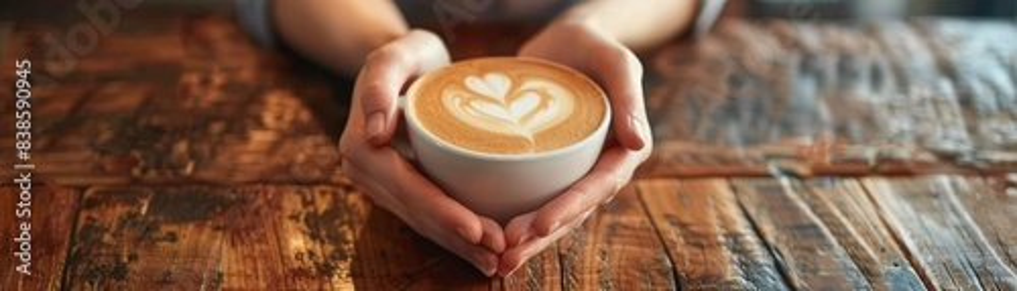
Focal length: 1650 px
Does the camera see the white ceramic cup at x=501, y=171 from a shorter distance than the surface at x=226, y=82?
yes
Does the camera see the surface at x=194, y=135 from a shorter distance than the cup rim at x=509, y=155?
no
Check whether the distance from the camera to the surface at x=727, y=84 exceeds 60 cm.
yes
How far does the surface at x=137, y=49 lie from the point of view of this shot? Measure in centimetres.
About 117.1 cm.
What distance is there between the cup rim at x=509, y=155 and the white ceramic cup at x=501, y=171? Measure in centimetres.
1.0 cm or so.
